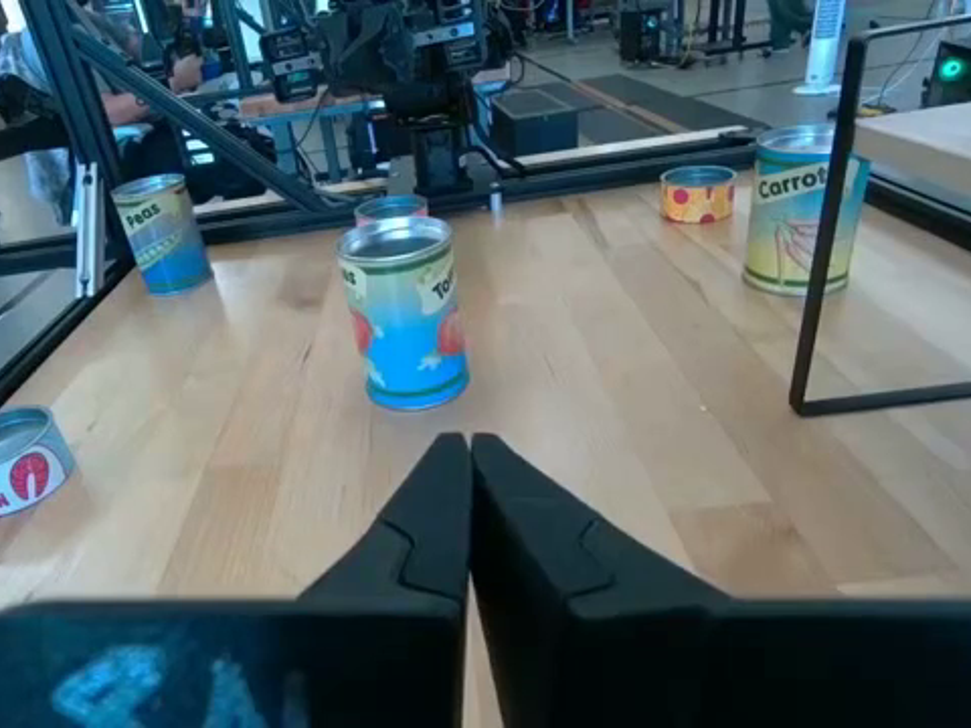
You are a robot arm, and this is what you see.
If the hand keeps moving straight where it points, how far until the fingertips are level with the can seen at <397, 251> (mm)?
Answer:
267
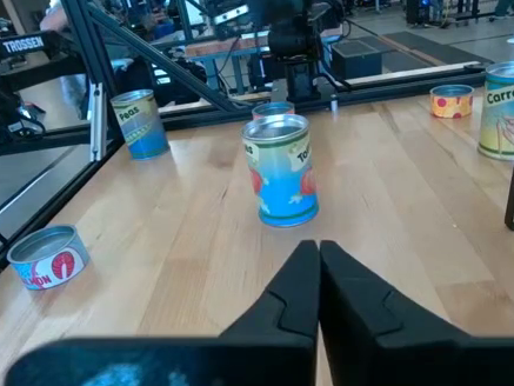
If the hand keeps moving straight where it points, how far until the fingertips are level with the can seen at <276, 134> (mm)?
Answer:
271
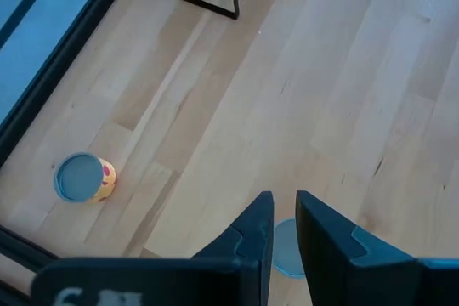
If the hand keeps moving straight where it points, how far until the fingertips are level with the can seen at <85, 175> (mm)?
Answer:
224
